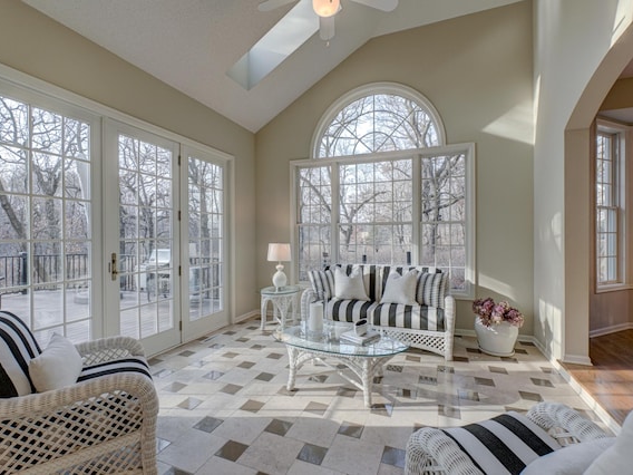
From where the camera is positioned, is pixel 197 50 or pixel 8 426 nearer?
pixel 8 426

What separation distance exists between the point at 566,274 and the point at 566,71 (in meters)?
1.84

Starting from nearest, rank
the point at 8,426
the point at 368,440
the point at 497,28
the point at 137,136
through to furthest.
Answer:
1. the point at 8,426
2. the point at 368,440
3. the point at 137,136
4. the point at 497,28

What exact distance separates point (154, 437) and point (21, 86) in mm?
2590

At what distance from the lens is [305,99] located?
4936 mm

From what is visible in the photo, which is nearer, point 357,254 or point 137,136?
point 137,136

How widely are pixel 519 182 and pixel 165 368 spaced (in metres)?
4.47

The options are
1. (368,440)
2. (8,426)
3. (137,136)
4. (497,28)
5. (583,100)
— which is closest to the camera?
(8,426)

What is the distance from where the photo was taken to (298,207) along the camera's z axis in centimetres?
502

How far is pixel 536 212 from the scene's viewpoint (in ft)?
12.4

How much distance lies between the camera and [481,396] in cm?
256

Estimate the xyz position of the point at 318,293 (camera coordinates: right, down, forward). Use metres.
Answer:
(0.02, 0.72, 4.14)

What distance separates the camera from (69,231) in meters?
2.67

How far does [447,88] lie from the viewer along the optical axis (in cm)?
424

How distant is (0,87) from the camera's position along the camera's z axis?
7.27ft

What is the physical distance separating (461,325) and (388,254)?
1295 millimetres

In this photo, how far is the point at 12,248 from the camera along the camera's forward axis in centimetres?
230

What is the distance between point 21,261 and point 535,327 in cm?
509

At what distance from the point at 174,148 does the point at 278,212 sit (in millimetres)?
1841

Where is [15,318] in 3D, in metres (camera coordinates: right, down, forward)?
(-1.59, 0.43, 1.68)

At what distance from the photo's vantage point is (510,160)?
13.0 ft

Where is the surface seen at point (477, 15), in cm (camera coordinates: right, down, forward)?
(205, -283, 411)

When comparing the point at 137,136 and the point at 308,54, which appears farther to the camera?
the point at 308,54
